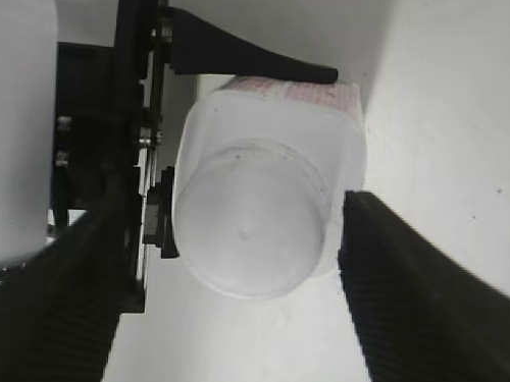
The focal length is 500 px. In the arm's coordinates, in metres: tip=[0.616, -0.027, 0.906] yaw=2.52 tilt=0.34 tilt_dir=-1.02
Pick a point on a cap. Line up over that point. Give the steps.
Cap: at (254, 217)
Where the gripper would land: (236, 230)
Offset right in the picture ≈ 0.006 m
Offset up in the picture ≈ 0.004 m
Picture right, in the arm's axes = (cos(yaw), sin(yaw)) = (cos(2.52), sin(2.52)) = (-0.813, 0.582)
Picture up, in the arm's axes = (-sin(yaw), cos(yaw)) = (-0.582, -0.813)
Move = offset right · picture right + offset up · picture up = 0.006 · (-0.813, 0.582) + 0.004 · (-0.582, -0.813) = (-0.007, 0.000) m
Target = tip + move = (0.616, -0.027) + (-0.007, 0.000) = (0.609, -0.027) m
Distance to move = √((-0.007)² + 0.000²) = 0.007 m
Already lined up (within 0.02 m)? 0.007 < 0.02, so yes
